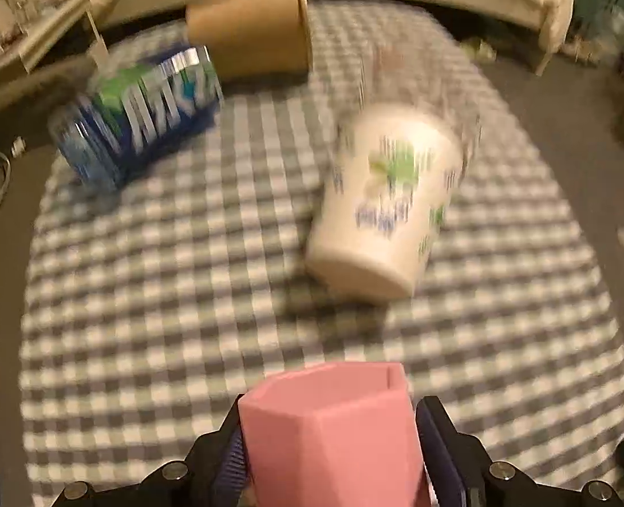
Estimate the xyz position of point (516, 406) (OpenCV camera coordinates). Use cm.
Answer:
(11.0, 7.8, 15.3)

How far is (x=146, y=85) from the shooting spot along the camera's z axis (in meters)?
0.18

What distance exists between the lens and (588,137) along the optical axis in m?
1.09

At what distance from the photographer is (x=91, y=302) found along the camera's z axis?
0.18 meters

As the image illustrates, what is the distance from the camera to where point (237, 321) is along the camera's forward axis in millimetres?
176

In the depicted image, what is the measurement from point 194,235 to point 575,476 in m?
0.27

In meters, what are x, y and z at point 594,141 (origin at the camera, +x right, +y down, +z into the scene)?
(1.159, -0.542, 1.083)

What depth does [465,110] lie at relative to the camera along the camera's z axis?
0.26 metres

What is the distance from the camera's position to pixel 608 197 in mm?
936

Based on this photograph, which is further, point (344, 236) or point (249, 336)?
point (249, 336)

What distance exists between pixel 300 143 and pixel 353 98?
0.07 metres

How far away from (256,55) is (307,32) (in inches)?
1.63

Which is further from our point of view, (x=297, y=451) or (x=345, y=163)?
(x=345, y=163)

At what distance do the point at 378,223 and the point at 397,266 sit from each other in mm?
19

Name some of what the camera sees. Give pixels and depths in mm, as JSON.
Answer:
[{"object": "pink faceted cup", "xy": [344, 499], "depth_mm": 65}, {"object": "checked table", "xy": [177, 277], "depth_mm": 188}]

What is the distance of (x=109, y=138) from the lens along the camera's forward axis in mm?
178

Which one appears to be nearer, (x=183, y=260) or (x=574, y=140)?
(x=183, y=260)

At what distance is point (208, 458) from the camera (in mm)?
74
